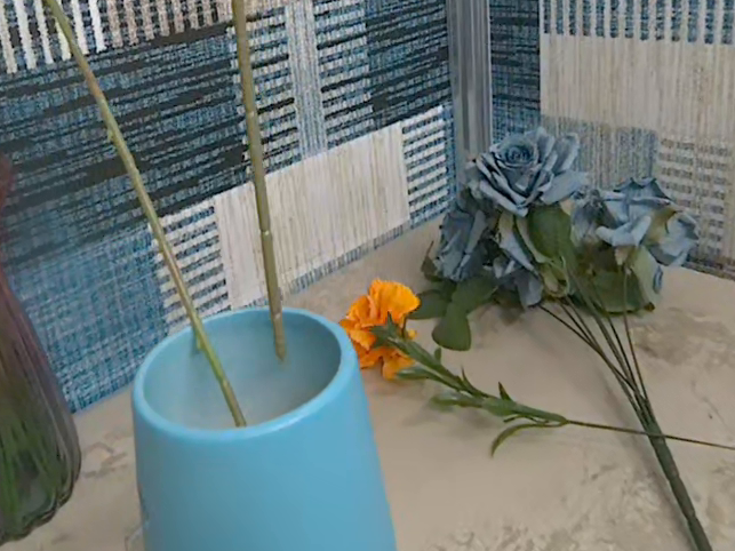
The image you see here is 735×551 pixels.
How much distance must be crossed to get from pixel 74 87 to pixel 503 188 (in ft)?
1.15

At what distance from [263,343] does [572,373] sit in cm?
39.1

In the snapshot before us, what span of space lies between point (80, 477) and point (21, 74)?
27.6 centimetres

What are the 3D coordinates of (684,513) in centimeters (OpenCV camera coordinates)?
(18.1, 12.6, 48.5)

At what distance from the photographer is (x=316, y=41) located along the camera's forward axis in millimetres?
737

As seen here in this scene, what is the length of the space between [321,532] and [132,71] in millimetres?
477

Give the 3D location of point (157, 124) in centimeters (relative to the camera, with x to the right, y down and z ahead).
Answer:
(-18.4, -12.4, 63.7)

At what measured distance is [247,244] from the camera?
0.73 metres

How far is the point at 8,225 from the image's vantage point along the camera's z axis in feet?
1.87

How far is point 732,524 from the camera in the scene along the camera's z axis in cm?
47.6

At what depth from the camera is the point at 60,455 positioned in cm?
50.6

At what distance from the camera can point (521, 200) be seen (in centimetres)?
62.7

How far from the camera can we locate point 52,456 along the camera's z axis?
0.50 m

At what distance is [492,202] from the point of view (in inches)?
25.43

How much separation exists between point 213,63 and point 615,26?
403 mm

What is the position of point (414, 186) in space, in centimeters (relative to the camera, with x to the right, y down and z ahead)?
(4.8, -10.1, 88.8)

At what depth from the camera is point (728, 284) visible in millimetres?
711

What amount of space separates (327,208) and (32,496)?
1.328 feet
